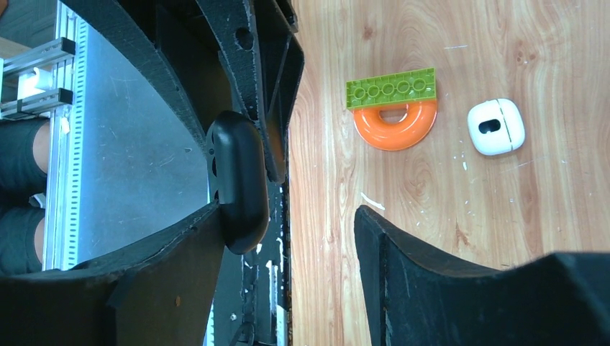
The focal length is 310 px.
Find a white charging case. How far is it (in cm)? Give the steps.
Pixel: (496, 129)
Edges: (487, 101), (504, 152)
Size in pixels = √((504 - 487)² + (152 - 101)²) = 54 px
Actual size ≈ 5.3 cm
Distance from the camera = focal length · actual size / size in pixels = 310 · 5.3 / 54 = 30.4 cm
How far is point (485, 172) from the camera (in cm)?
31.9
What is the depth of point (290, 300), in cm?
40.7
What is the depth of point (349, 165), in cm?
38.3
